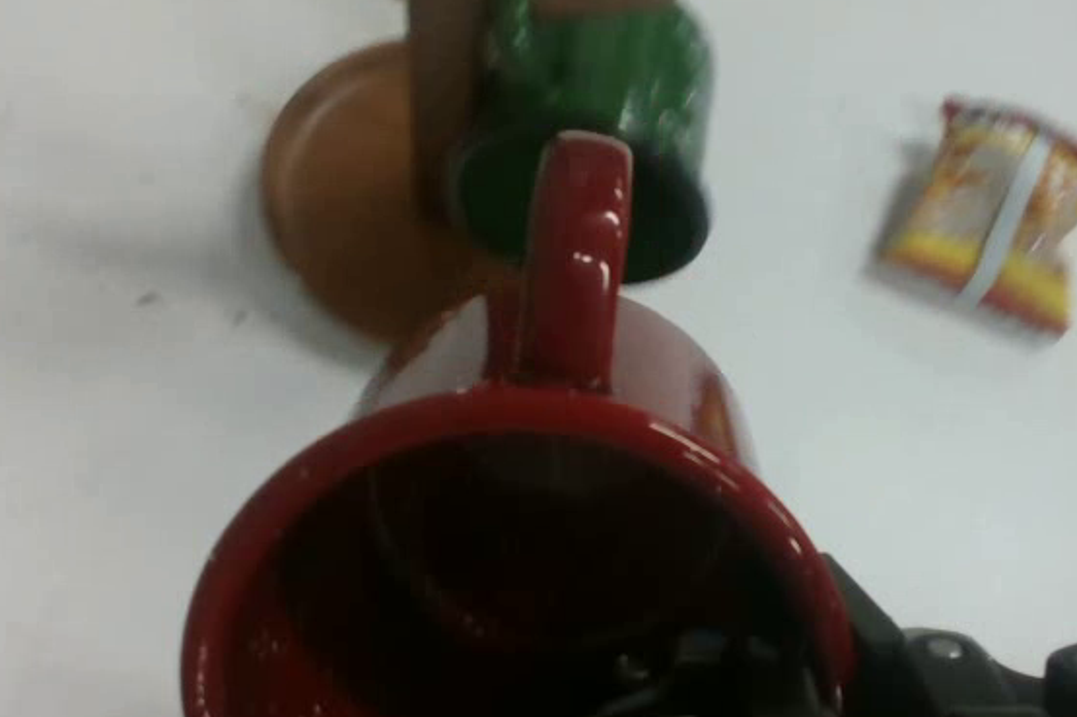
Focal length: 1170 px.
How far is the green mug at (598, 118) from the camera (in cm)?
38.5
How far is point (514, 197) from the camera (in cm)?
40.3
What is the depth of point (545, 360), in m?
0.136
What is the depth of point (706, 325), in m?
0.493
